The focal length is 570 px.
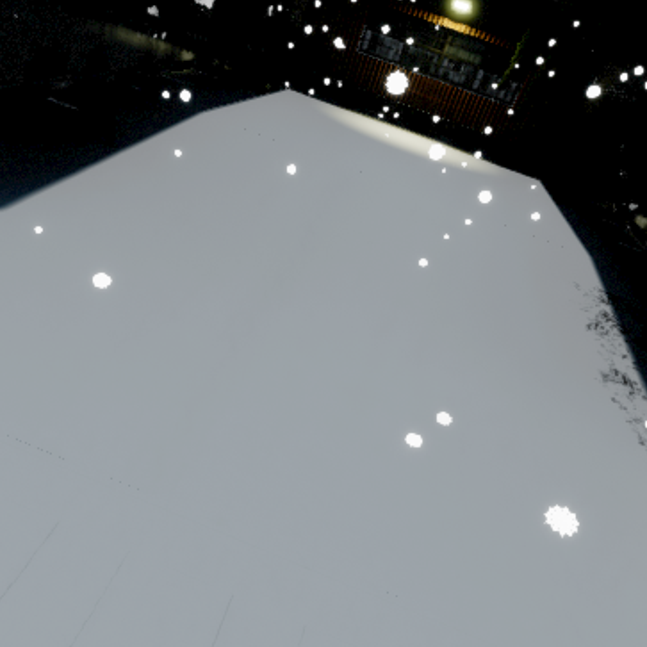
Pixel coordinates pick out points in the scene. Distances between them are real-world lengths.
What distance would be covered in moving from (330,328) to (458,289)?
10.1 feet

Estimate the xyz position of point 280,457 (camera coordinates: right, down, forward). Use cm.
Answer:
(-41, 128, 533)

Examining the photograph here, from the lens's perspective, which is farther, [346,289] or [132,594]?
[346,289]

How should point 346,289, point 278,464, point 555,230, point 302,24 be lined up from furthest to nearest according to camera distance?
point 302,24 → point 555,230 → point 346,289 → point 278,464

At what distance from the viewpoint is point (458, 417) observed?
22.0ft

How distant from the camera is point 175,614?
3825 mm

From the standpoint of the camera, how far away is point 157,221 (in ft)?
27.6

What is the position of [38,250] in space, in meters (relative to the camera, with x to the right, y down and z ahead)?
(-3.52, -0.89, 6.91)

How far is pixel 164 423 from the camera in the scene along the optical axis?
17.2 ft

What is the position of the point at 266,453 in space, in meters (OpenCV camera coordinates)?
(-0.55, 1.24, 5.31)

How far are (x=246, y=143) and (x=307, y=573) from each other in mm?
9980

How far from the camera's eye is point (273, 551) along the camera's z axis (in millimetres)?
4475

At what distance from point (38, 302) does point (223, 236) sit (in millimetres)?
3190

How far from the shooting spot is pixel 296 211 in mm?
10218

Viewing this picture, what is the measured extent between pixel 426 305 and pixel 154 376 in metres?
4.57

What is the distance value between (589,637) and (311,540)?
97.2 inches

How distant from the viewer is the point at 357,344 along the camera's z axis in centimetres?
732

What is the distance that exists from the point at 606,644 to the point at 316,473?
281cm

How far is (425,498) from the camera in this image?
548 centimetres

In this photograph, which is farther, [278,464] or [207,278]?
[207,278]

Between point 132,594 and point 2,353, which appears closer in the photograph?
point 132,594

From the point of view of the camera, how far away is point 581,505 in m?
6.11

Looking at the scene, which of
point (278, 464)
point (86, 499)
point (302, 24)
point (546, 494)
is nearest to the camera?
point (86, 499)
